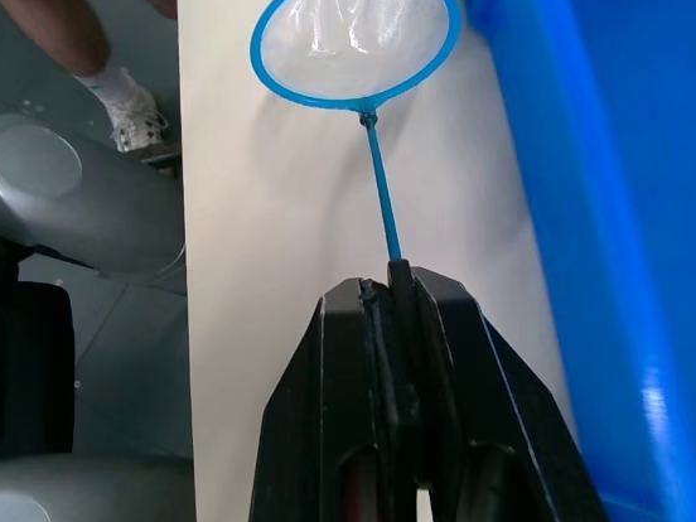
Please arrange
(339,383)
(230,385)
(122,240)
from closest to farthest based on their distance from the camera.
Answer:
1. (339,383)
2. (230,385)
3. (122,240)

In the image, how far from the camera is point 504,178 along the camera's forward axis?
7.90 inches

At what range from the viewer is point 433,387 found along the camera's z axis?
6.6 centimetres

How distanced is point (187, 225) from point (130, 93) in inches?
36.62

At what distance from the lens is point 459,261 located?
19.3 cm

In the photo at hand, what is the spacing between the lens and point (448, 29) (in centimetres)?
16.4

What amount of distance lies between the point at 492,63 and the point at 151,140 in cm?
96.0

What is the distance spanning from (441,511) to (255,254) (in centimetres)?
16.0

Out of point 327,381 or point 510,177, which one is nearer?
point 327,381

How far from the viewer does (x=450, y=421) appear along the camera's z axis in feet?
0.19

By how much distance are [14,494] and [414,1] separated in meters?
0.30

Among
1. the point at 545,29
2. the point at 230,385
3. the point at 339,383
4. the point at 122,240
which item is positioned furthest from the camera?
the point at 122,240

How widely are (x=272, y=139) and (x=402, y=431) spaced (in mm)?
185

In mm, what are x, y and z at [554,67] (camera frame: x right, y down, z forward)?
(56, -53, 132)

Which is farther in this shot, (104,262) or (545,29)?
(104,262)

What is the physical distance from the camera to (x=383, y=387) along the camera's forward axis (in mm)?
65

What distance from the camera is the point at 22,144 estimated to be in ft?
1.06

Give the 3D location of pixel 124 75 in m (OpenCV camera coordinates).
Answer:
(-0.449, -0.373, 0.986)

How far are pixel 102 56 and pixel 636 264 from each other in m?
1.04

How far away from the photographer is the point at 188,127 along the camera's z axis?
23.5 cm

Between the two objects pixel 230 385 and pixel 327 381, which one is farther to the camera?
pixel 230 385

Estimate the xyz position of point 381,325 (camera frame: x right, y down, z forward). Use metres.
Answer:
(0.005, 0.010, 0.073)

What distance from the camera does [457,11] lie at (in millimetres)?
161
